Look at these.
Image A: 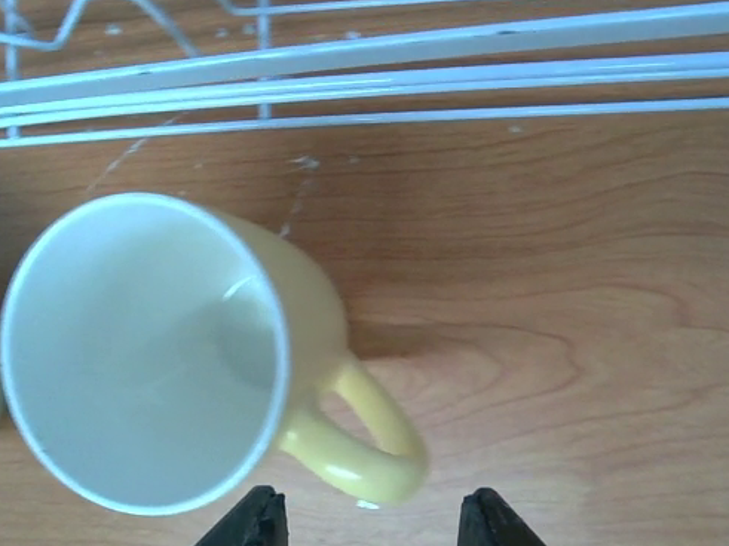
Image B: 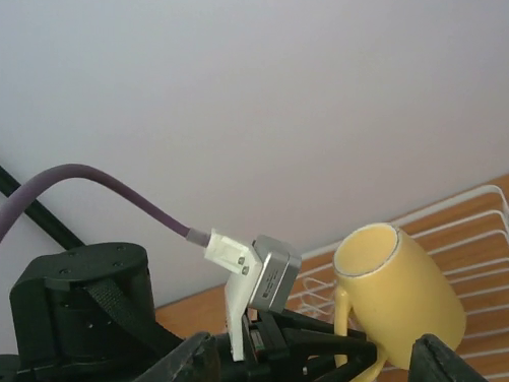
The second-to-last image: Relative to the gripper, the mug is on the left.
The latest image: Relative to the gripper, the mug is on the right.
